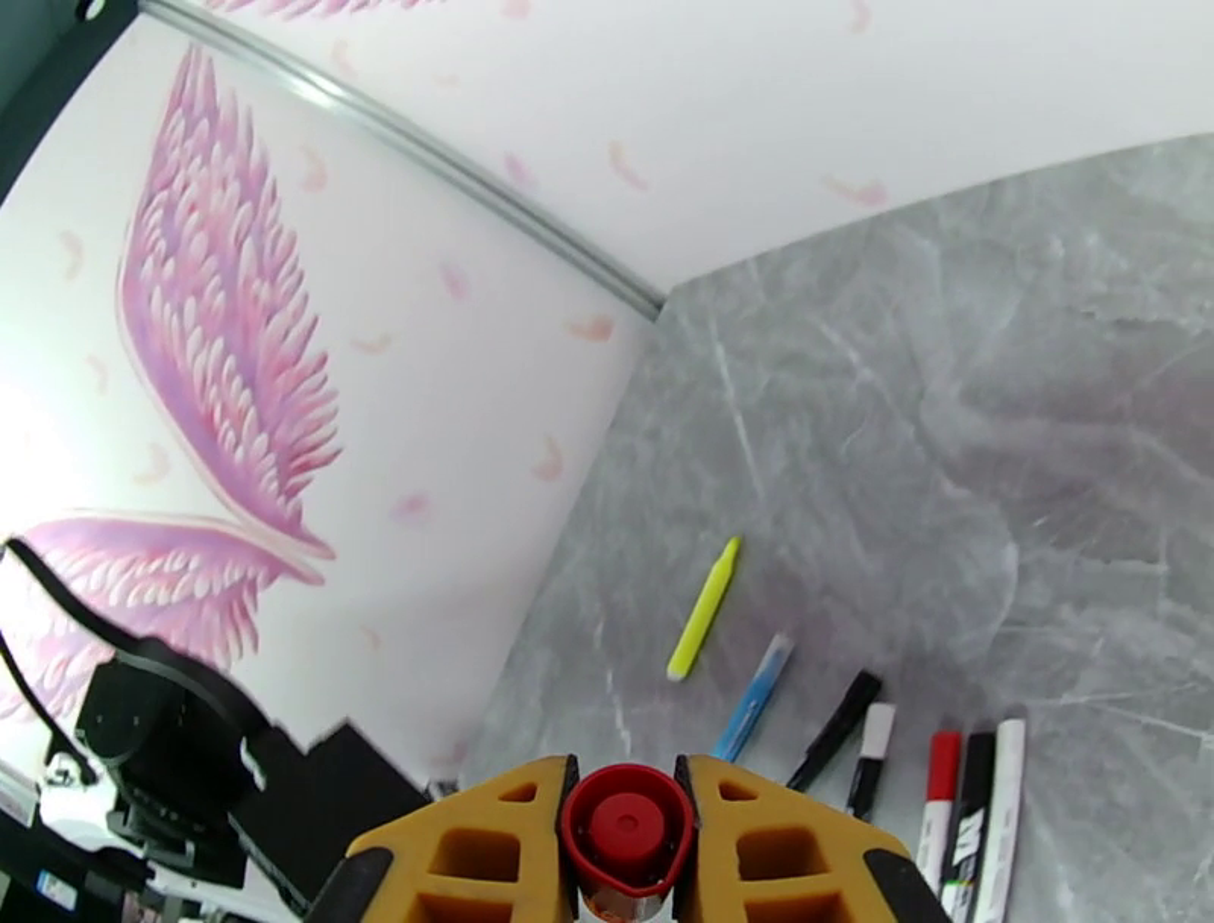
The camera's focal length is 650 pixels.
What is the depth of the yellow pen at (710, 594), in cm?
51.4
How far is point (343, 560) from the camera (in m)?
0.70
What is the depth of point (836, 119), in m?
0.47
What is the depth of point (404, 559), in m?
0.74
